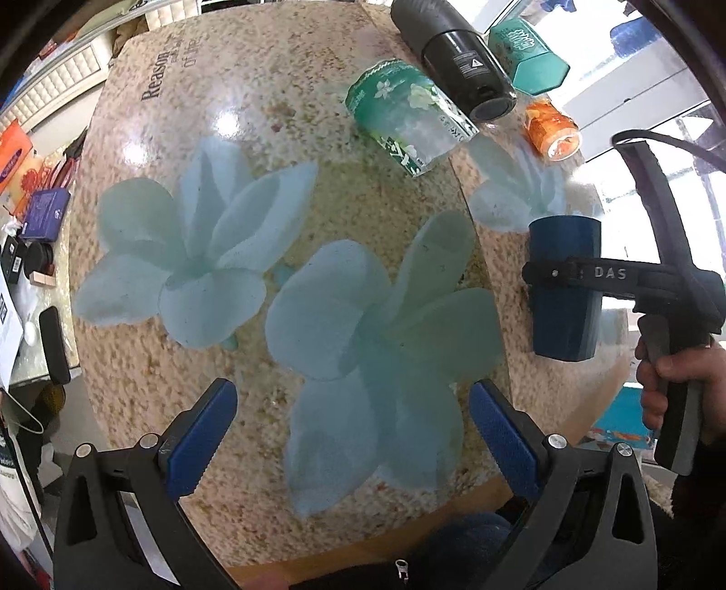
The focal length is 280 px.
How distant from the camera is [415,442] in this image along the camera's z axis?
183 mm

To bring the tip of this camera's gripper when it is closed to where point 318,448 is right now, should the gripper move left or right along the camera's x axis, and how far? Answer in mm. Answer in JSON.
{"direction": "left", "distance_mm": 26}

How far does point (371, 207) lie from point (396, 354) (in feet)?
0.339

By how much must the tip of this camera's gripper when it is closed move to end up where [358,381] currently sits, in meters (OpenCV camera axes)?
(0.001, 0.017, 0.046)

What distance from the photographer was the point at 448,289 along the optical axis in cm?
20.0

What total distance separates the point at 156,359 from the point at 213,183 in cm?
12.5

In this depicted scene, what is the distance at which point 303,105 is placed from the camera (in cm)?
18.4

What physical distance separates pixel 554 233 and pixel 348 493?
256mm

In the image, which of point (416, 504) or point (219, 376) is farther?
point (416, 504)

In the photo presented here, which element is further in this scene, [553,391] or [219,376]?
[553,391]

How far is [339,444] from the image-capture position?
0.556 ft

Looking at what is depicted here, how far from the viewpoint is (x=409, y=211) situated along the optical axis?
0.197 metres

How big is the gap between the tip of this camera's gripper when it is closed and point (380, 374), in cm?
5.4

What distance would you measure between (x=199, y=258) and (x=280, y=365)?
0.086m

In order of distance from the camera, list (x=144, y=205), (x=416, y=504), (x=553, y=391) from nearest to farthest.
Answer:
(x=144, y=205)
(x=416, y=504)
(x=553, y=391)

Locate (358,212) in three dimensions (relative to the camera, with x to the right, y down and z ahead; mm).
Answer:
(1, -62, 187)

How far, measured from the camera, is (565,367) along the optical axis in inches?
9.18

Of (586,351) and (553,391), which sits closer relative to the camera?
(586,351)

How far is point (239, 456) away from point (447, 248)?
0.692 ft

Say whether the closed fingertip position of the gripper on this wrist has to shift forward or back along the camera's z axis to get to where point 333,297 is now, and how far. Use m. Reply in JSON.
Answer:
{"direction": "forward", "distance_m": 0.047}

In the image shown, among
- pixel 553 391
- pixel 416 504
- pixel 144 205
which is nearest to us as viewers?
pixel 144 205

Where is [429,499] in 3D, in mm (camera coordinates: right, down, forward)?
(60, 163, 182)

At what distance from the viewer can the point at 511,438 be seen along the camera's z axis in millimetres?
72

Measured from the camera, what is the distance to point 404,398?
0.184m

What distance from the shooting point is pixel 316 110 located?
0.612 ft

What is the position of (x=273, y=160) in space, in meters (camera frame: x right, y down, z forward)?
(-0.060, -0.101, 0.175)

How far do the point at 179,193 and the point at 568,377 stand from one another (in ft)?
1.310
